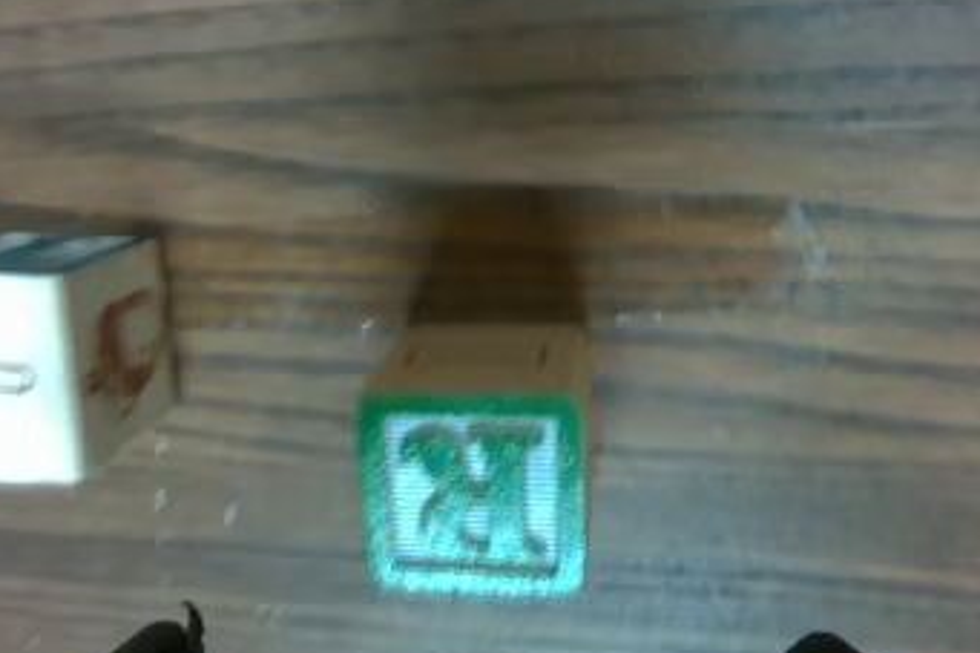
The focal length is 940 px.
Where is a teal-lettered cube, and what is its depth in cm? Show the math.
Position in the image: (475, 398)
Edges: (363, 461), (584, 461)
Size in the image = 584 - 363 = 221 px
Physical size ≈ 2.9 cm
Depth = focal length · physical size / size in the image = 940 · 2.9 / 221 = 12.3 cm
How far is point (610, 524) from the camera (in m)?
0.157
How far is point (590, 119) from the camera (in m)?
0.138
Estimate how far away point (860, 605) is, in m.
0.157
